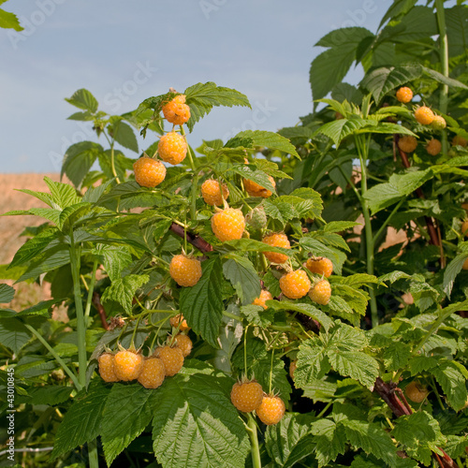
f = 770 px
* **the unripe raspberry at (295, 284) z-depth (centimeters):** 49
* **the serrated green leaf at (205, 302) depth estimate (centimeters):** 48
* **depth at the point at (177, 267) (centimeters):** 47
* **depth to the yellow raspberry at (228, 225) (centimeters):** 45
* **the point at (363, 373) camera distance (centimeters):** 48
